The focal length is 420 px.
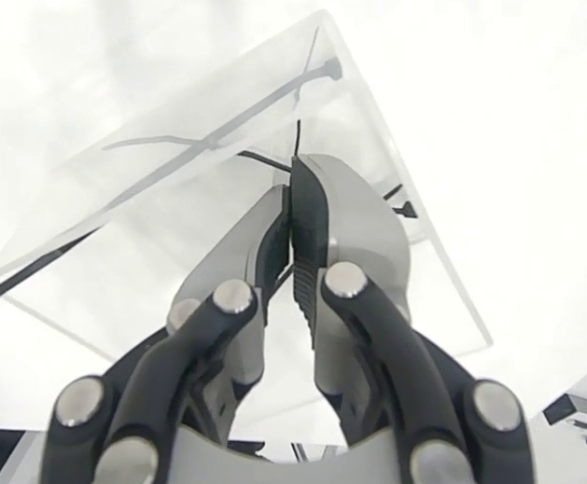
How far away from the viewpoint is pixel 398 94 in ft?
0.353

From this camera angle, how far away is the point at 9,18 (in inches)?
3.50

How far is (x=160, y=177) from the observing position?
0.405 ft

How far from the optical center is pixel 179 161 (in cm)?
12.0

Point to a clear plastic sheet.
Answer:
(403,201)

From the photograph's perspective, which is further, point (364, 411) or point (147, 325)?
point (147, 325)

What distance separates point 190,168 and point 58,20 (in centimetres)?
5.0

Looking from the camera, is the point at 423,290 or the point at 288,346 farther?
the point at 288,346

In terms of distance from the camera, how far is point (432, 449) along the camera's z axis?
65 mm

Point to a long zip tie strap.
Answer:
(216,137)

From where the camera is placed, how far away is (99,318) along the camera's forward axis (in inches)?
6.76

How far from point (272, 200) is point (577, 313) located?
0.147 m

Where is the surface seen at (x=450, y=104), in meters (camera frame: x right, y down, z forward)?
(0.044, -0.039, 0.111)

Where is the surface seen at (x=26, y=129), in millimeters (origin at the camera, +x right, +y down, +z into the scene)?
(-73, -32, 110)

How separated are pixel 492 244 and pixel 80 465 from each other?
13.6 cm

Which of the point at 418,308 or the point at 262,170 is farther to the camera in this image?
the point at 418,308

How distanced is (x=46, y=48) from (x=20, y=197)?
2.04 inches

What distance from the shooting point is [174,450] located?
2.66 inches

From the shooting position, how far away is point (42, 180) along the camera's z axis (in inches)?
4.82
